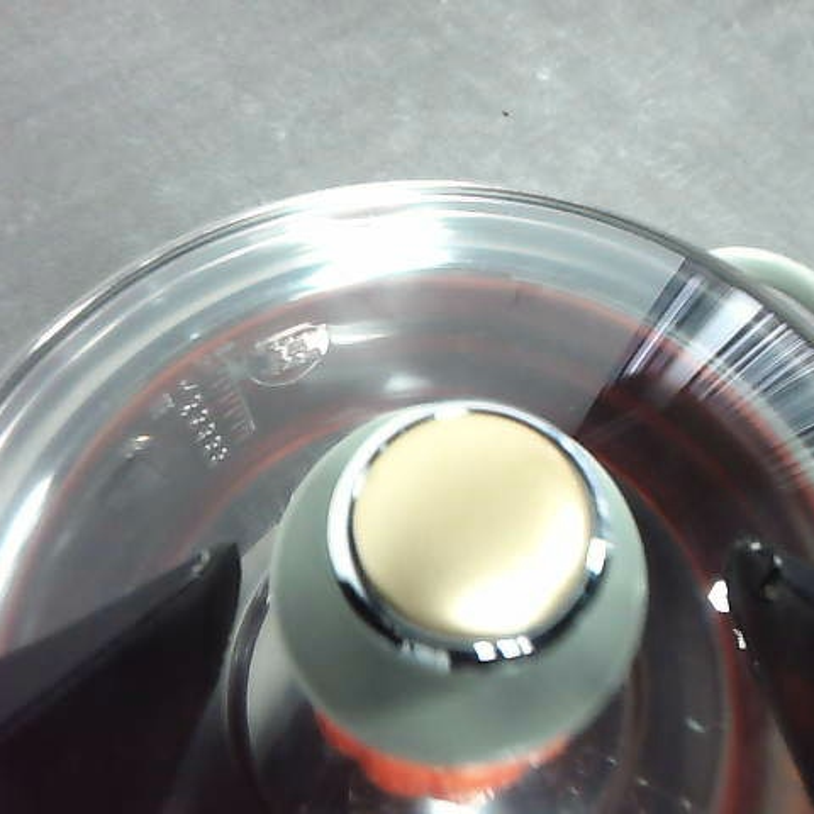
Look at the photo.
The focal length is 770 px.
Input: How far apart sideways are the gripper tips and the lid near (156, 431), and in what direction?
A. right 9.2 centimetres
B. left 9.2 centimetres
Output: B
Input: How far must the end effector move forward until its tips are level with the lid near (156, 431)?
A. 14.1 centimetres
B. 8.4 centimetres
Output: B
